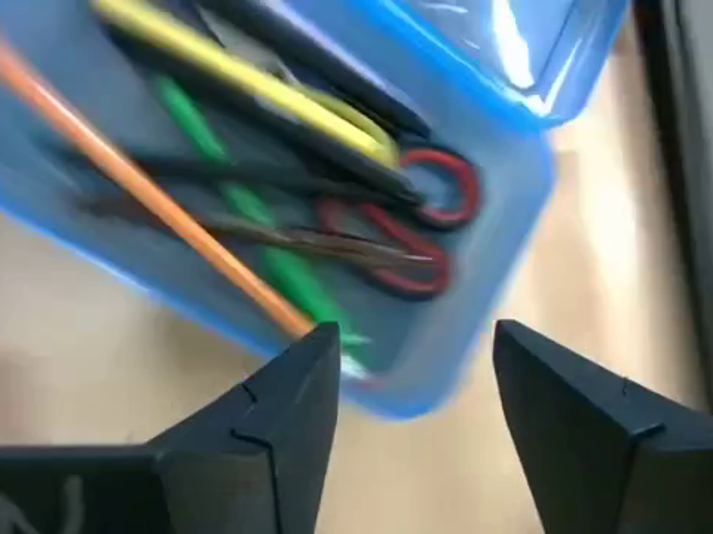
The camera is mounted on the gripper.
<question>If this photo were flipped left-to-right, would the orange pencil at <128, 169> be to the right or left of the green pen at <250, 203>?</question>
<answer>right</answer>
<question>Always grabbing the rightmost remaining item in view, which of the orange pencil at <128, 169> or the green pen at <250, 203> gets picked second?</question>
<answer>the orange pencil</answer>
